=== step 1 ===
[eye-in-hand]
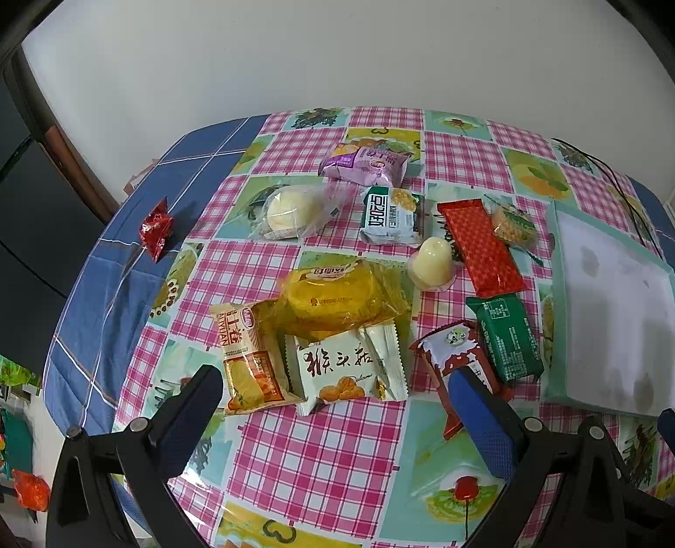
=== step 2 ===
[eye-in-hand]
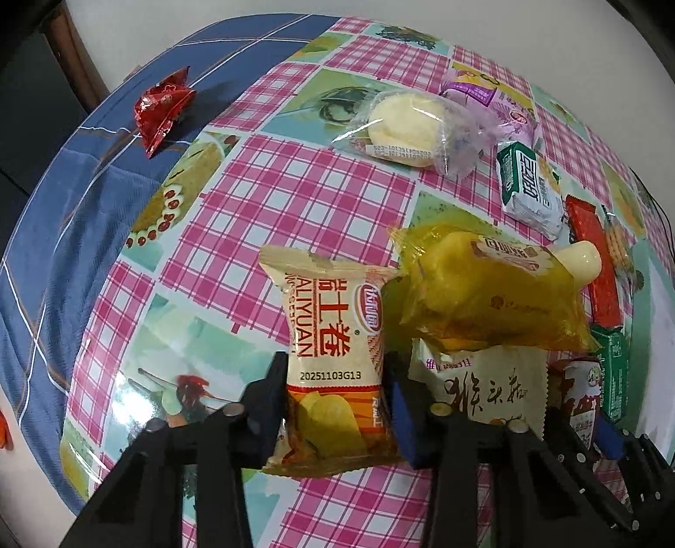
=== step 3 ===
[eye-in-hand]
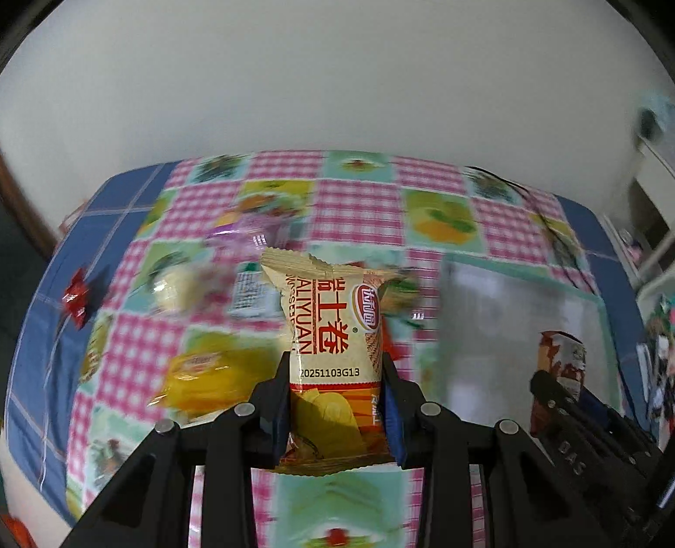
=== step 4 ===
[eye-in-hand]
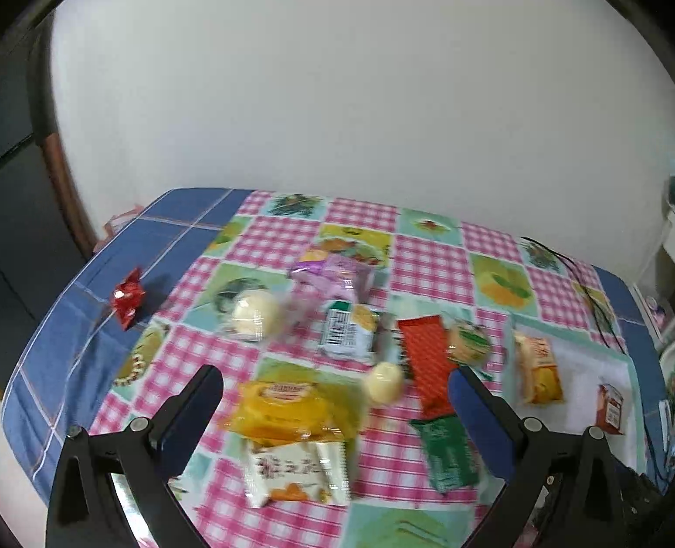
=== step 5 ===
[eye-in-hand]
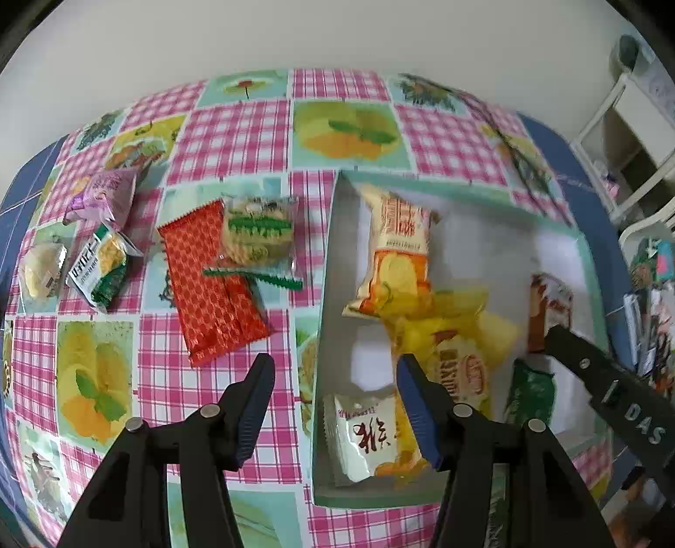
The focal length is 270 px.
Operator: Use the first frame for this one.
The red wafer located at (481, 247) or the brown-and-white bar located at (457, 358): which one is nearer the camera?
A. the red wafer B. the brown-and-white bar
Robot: B
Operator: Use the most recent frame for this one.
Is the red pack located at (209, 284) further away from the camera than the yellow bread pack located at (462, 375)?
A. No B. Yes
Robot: B
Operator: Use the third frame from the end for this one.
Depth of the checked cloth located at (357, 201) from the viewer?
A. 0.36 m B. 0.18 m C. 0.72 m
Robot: A
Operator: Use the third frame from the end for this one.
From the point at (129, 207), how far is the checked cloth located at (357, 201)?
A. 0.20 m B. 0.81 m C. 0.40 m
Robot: C
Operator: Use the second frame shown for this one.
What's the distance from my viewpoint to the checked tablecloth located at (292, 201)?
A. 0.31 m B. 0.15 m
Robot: B
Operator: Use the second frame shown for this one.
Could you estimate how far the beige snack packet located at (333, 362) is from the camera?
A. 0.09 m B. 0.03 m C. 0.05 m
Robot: A
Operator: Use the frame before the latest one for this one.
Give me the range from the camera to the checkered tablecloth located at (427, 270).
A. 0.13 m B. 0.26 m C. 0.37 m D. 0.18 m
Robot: C
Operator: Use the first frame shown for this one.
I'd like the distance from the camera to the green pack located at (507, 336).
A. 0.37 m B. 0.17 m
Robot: B
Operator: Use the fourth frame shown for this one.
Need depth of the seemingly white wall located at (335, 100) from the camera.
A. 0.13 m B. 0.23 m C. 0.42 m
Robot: C
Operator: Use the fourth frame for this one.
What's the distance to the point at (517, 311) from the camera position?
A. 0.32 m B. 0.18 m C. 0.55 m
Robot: A
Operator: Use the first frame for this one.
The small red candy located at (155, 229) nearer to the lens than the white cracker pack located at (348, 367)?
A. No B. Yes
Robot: A
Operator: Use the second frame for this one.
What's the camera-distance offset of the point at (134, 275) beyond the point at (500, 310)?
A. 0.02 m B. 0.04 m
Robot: B
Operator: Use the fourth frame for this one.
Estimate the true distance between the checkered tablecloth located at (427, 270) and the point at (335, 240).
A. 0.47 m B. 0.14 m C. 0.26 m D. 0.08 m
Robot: B
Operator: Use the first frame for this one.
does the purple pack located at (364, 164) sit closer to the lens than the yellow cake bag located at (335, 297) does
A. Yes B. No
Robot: B
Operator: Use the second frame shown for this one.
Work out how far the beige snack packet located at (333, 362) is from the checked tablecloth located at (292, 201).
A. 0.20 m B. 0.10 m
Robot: B
